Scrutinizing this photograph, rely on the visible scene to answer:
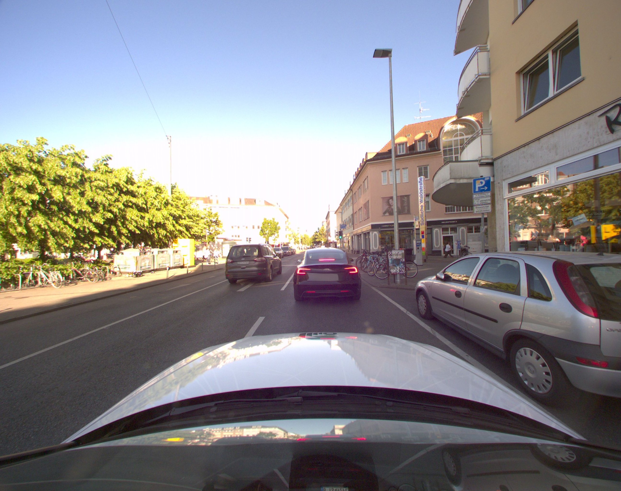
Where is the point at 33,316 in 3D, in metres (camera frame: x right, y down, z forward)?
(-7.67, 1.94, 6.33)

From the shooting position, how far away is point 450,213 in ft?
80.1

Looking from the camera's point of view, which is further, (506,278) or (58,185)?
(58,185)

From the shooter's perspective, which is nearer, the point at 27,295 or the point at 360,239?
the point at 27,295

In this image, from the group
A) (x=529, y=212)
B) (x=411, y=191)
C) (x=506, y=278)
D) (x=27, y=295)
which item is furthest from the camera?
(x=411, y=191)

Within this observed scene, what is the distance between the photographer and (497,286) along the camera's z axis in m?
2.99

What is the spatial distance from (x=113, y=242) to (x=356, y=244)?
30.1 metres

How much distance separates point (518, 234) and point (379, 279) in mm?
5018

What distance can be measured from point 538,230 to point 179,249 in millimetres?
22207

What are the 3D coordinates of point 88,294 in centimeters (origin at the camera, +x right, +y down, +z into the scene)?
(-876, 191, 898)

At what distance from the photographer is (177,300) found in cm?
716

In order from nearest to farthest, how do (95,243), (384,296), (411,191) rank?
(384,296) < (95,243) < (411,191)

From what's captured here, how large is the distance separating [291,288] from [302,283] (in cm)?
269

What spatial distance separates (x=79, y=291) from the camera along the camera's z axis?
378 inches

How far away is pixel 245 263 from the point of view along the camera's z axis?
9193mm

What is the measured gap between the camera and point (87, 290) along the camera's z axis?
974 centimetres

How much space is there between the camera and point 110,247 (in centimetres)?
1419

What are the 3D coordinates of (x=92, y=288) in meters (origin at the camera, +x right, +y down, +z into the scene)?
(-9.80, 1.91, 10.23)

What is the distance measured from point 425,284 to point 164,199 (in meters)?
19.3

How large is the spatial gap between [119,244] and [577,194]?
26697 mm

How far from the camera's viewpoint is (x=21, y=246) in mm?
9855

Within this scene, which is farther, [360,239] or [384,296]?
[360,239]

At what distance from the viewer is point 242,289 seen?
8.43 m
